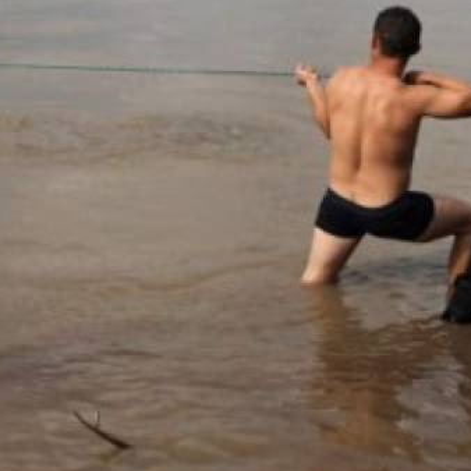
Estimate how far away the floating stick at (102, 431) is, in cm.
369.9
